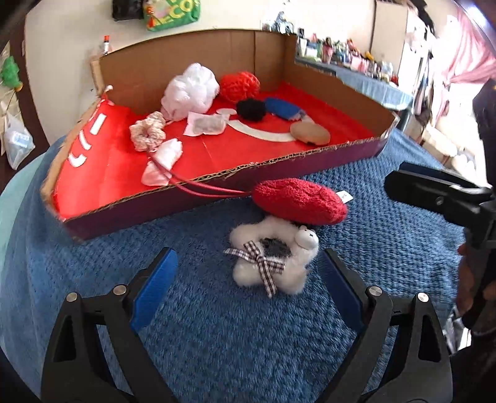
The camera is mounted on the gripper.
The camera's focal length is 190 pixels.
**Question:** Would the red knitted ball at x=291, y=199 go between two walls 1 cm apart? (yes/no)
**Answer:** no

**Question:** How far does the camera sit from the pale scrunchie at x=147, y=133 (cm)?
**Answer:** roughly 20.1 cm

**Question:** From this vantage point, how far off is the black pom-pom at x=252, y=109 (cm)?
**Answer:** roughly 24.5 cm

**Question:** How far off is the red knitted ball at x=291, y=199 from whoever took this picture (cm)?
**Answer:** roughly 12.3 cm

